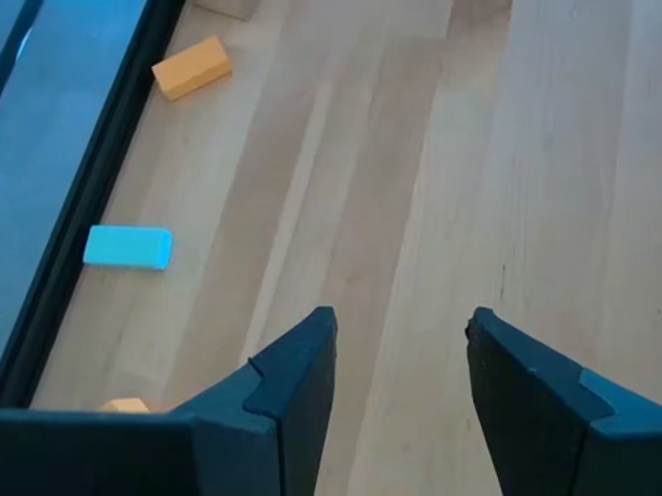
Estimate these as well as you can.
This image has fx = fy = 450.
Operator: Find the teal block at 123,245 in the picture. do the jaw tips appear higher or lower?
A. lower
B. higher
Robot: A. lower
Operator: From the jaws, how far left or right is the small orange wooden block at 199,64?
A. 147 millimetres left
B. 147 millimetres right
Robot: A. 147 millimetres left
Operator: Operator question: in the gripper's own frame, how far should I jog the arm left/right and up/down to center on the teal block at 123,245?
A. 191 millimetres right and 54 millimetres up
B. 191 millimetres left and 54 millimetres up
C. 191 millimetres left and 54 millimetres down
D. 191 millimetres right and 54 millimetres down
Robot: C. 191 millimetres left and 54 millimetres down
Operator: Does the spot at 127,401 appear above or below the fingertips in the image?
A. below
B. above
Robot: A. below
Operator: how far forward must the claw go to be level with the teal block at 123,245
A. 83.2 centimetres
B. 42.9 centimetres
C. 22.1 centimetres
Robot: C. 22.1 centimetres
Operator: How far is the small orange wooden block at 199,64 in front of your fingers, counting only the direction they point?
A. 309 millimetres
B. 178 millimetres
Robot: A. 309 millimetres
